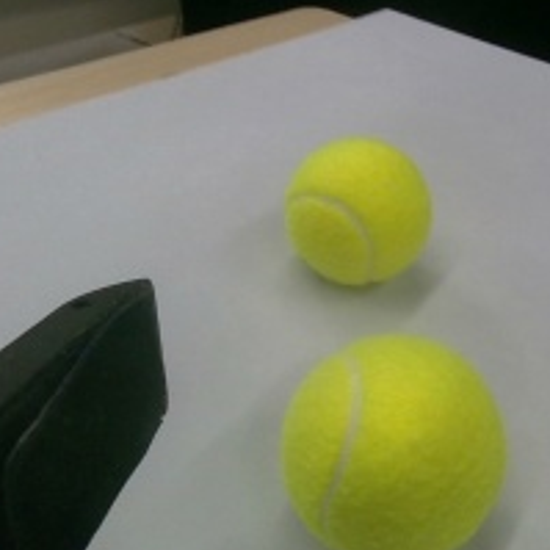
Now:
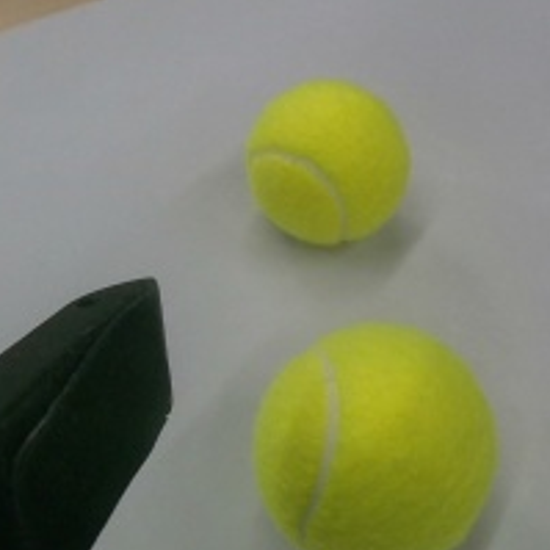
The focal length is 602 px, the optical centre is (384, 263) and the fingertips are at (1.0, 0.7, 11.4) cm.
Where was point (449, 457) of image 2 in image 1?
[460, 443]
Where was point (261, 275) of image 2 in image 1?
[292, 310]
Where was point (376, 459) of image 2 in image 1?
[393, 440]
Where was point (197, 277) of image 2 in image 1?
[230, 311]
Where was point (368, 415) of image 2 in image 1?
[388, 401]
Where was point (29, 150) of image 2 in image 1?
[84, 200]
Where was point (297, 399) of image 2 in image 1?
[323, 389]
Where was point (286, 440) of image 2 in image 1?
[311, 425]
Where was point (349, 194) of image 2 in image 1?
[376, 235]
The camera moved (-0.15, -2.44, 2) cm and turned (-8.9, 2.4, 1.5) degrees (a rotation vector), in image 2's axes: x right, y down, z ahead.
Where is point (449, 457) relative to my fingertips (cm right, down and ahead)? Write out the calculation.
Same point in image 1: (460, 443)
Lens distortion: small
Without the rotation = (460, 443) rotated by (8.9, -2.4, -1.5) degrees = (436, 343)
Parallax in y = 343 - 457 = -114 px
Pixels from centre = 343 - 263 = 80 px
Depth = (focal length * move down - pixels from centre * move ahead) / parallax = (602 * (-2.44) - 80 * 2) / (-114) = (-1468.88 - 160) / (-114) = -1628.88 / (-114) = 14.3 cm
Right of the camera = (x - centre x) * depth / focal length = (449 - 384) * 14.3 / 602 = 1.5 cm
Down from the camera = (y - centre y) * depth / focal length = (457 - 263) * 14.3 / 602 = 4.6 cm
Offset = (right, down, depth) - fingertips = (1.5, 4.6, 14.3) - (1.0, 0.7, 11.4) = (0.5, 3.9, 2.9) cm
Is that point where the fingertips would close? no
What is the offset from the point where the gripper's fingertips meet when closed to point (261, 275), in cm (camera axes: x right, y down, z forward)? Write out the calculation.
Same point in image 1: (292, 310)
Lens distortion: small
Without the rotation = (292, 310) rotated by (8.9, -2.4, -1.5) degrees = (266, 219)
Parallax in y = 219 - 275 = -56 px
Pixels from centre = 219 - 263 = -44 px
Depth = (focal length * move down - pixels from centre * move ahead) / parallax = (602 * (-2.44) - (-44) * 2) / (-56) = (-1468.88 - (-88)) / (-56) = -1380.88 / (-56) = 24.7 cm
Right of the camera = (x - centre x) * depth / focal length = (261 - 384) * 24.7 / 602 = -5.0 cm
Down from the camera = (y - centre y) * depth / focal length = (275 - 263) * 24.7 / 602 = 0.5 cm
Offset = (right, down, depth) - fingertips = (-5.0, 0.5, 24.7) - (1.0, 0.7, 11.4) = (-6.0, -0.2, 13.3) cm
Is that point where the fingertips would close? no
